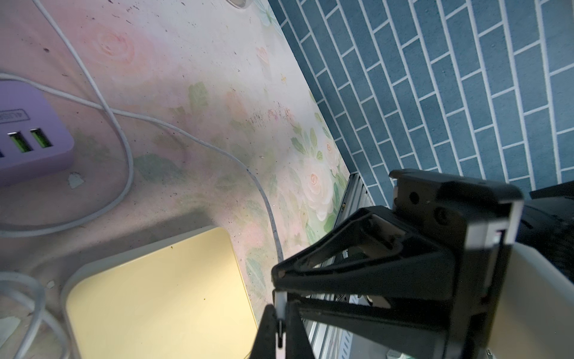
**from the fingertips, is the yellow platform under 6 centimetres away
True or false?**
False.

